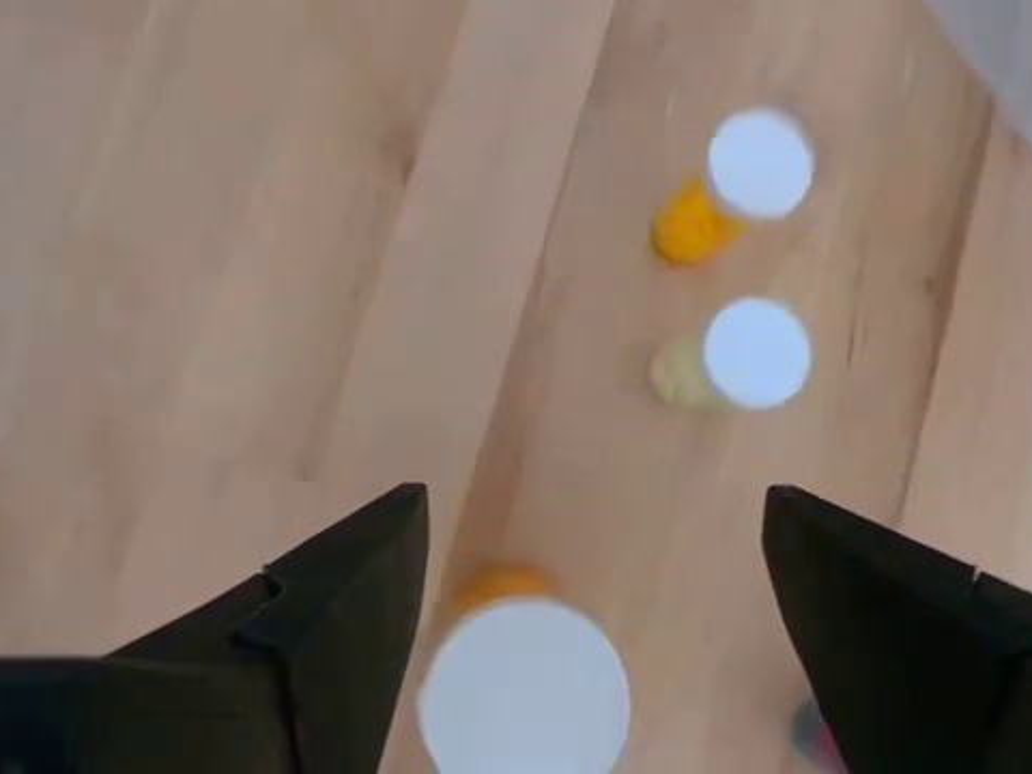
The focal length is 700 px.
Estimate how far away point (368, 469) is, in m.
0.21
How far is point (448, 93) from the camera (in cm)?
21.9
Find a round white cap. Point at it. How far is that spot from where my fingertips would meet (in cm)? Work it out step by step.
Where the fingertips would meet: pixel (606, 512), depth ≈ 10.9 cm
Round white cap: pixel (527, 689), depth ≈ 15.1 cm
Ahead = object depth − fingertip depth = 15.1 − 10.9 = 4.2 cm
Right of the fingertips ≈ -1.3 cm
Down from the fingertips ≈ 4.6 cm
Distance = √(ahead² + right² + down²) = √(4.2² + (-1.3)² + 4.6²) = 6.4 cm
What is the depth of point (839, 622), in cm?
8.5
